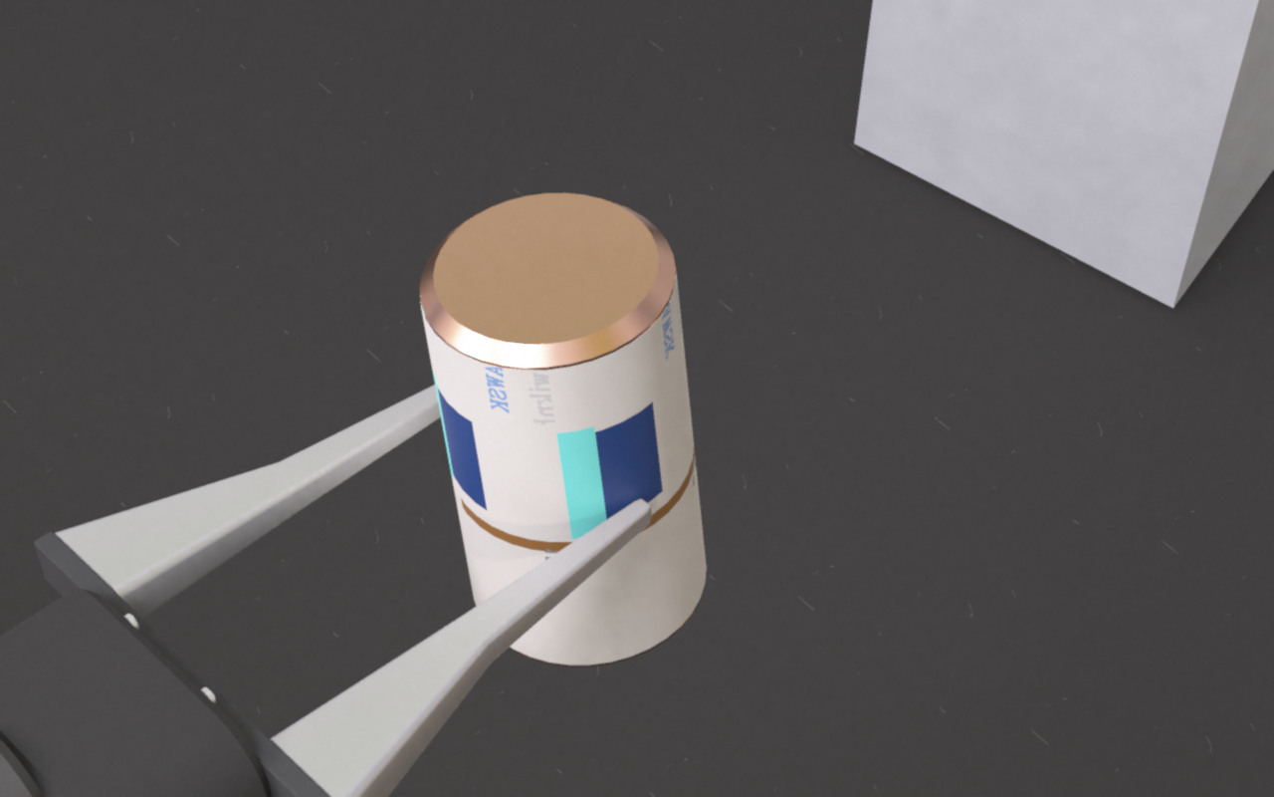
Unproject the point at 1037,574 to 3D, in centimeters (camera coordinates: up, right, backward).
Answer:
(-10.5, 23.9, -183.0)

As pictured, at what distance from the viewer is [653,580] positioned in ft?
2.719

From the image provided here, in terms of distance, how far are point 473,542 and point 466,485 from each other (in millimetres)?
24

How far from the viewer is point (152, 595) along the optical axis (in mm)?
798

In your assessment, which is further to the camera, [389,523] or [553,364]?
[389,523]

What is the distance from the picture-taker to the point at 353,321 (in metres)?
1.926

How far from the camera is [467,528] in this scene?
2.725 feet

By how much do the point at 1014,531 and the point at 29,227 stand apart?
655mm

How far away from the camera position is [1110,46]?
71.38 inches

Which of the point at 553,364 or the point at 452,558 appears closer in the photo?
the point at 553,364

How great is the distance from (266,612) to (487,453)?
3.371 feet

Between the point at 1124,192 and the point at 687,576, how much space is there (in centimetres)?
110.7

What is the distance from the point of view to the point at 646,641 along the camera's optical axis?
2.763 feet

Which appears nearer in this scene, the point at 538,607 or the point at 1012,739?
the point at 538,607

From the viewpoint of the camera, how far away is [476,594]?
85.3cm

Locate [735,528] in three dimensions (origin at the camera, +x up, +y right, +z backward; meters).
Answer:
(-0.078, 0.059, -1.843)

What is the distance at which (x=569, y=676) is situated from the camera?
70.05 inches
